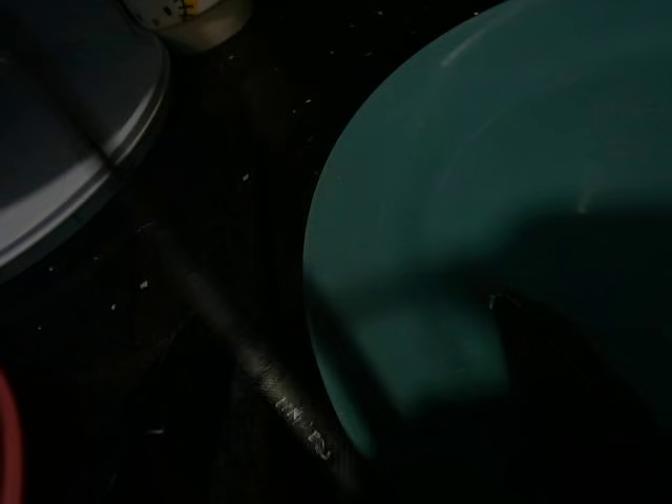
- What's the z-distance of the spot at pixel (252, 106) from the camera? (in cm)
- Estimated at 23.0 cm.
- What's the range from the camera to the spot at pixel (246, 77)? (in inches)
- It's 9.8 in away.
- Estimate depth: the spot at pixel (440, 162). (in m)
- Roughly 0.152 m from the viewpoint.
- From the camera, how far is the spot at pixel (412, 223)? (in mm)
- About 139 mm.
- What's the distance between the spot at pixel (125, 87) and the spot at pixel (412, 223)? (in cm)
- 20.3 cm
